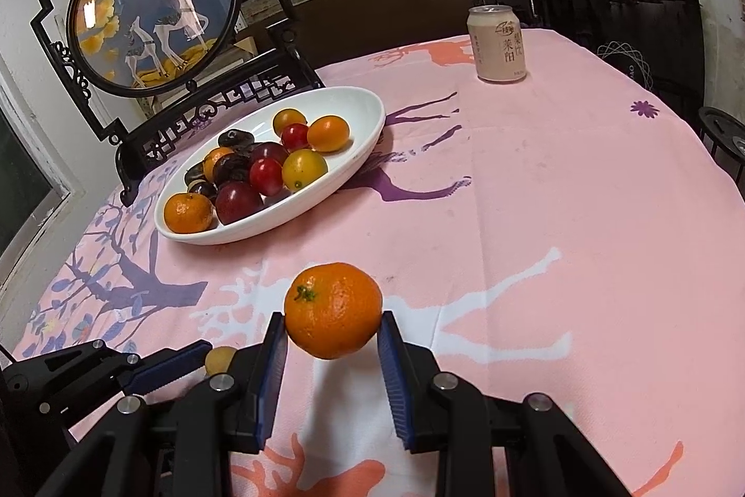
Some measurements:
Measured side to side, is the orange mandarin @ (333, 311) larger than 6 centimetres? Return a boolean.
false
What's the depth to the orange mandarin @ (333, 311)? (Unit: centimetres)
roughly 10.9 centimetres
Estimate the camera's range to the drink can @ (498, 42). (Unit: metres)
roughly 0.272 metres
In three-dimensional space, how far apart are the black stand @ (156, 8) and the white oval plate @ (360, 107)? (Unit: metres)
roughly 0.382 metres
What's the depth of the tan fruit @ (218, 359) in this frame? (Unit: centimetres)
roughly 15.1 centimetres
